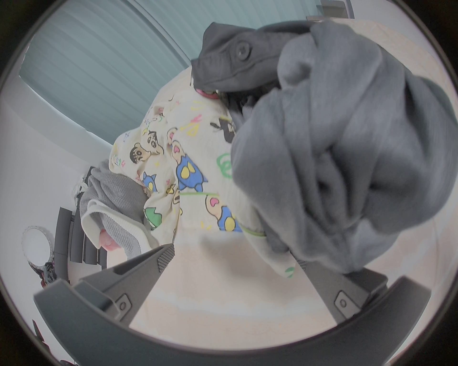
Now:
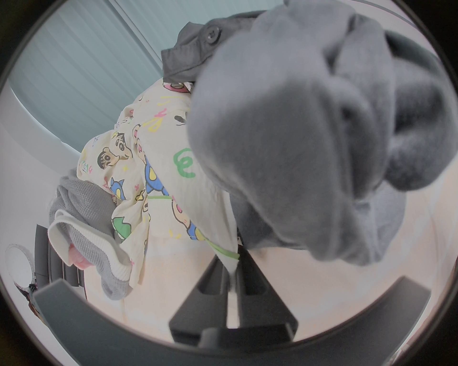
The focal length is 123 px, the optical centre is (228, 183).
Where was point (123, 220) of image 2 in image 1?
[155, 210]
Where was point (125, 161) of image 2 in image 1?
[157, 157]
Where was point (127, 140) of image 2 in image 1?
[159, 139]
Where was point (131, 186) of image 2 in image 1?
[163, 181]
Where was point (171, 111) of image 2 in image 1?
[206, 117]
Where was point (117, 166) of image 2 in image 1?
[149, 161]
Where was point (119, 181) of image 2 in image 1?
[151, 176]
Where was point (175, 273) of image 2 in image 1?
[201, 259]
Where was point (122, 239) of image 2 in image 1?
[153, 227]
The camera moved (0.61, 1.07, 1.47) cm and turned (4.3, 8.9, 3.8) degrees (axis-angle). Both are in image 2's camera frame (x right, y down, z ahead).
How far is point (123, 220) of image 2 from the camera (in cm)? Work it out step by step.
Match in image 1: (155, 210)
Lens distortion: too large to triangulate
Estimated depth ≈ 11.5 cm
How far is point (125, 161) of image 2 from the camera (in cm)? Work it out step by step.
Match in image 1: (157, 157)
Lens distortion: too large to triangulate
Estimated depth ≈ 13.5 cm
